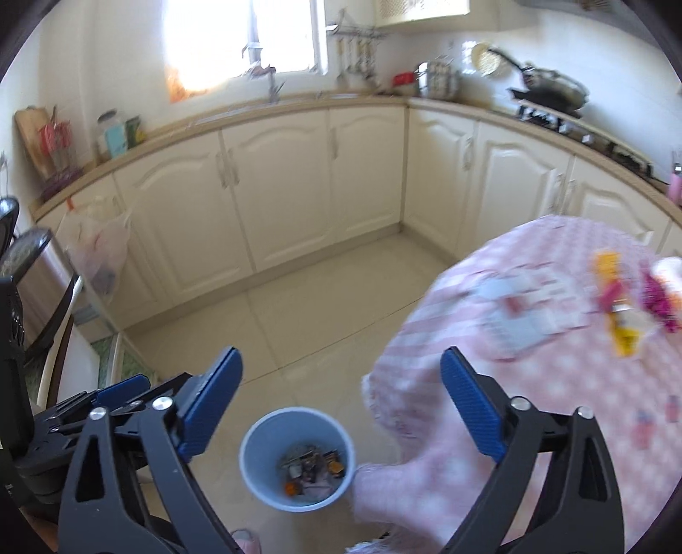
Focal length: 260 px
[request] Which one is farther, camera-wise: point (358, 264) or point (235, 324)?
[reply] point (358, 264)
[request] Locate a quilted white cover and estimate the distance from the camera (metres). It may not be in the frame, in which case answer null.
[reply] null
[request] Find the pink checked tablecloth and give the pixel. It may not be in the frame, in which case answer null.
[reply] (554, 384)
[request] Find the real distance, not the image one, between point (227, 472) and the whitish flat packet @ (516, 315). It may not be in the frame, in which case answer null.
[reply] 0.876 m
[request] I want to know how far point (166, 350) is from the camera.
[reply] 0.951 m
